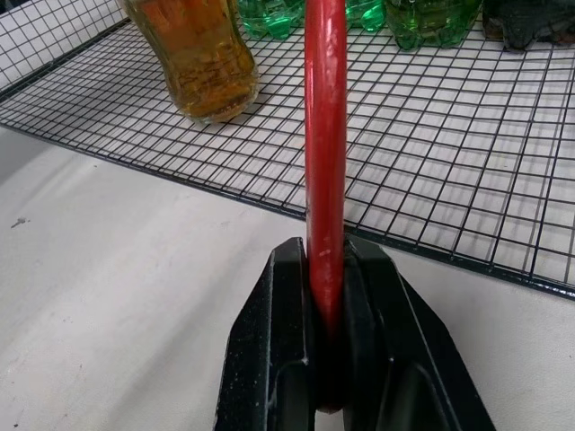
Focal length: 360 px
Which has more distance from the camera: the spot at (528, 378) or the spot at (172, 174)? It's the spot at (172, 174).
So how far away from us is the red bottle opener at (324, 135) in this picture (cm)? About 6.4 centimeters.
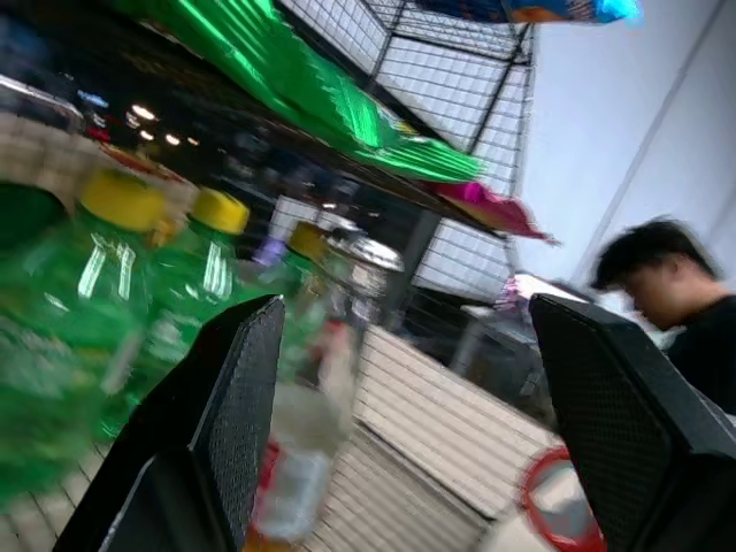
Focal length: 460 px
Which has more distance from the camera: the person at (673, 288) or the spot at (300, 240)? It's the person at (673, 288).
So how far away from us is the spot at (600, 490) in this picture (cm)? About 7.2 centimeters.
